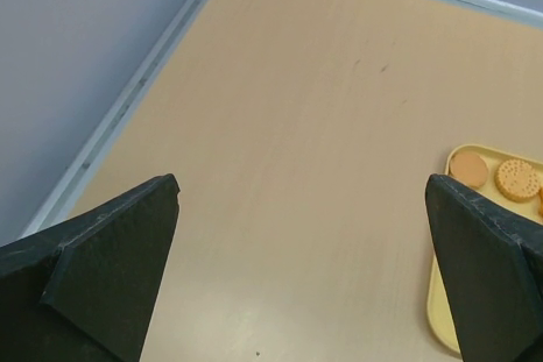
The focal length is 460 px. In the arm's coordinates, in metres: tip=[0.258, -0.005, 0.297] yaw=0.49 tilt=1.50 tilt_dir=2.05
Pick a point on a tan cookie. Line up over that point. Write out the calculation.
Tan cookie: at (517, 179)
Where the gripper would land: (285, 348)
Error right in the image ≈ 0.244 m
Error up in the image ≈ 0.166 m
Image right, in the arm's axes = (cos(yaw), sin(yaw)) = (cos(0.49), sin(0.49)) = (0.882, 0.471)
Image up, in the arm's axes = (-sin(yaw), cos(yaw)) = (-0.471, 0.882)
Move = error right × image right + error up × image up = 0.244 × (0.882, 0.471) + 0.166 × (-0.471, 0.882) = (0.137, 0.261) m
Target = tip + move = (0.258, -0.005) + (0.137, 0.261) = (0.395, 0.256) m
Length of the move = √(0.137² + 0.261²) = 0.295 m
Lined up to begin with (within 0.02 m)? 0.295 ≥ 0.02, so no
